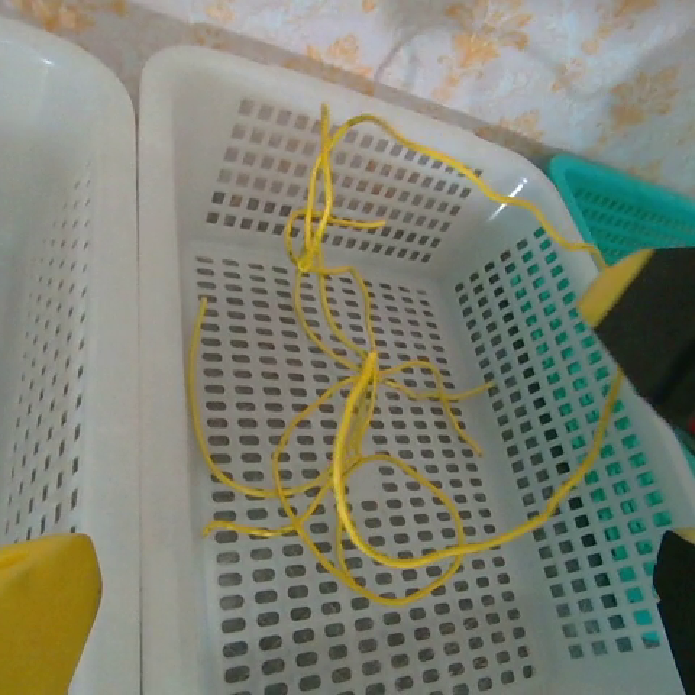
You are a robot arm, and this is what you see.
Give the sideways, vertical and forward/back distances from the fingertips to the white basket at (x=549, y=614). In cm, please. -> right: 9.9 centimeters; down: 20.1 centimeters; forward: 15.4 centimeters
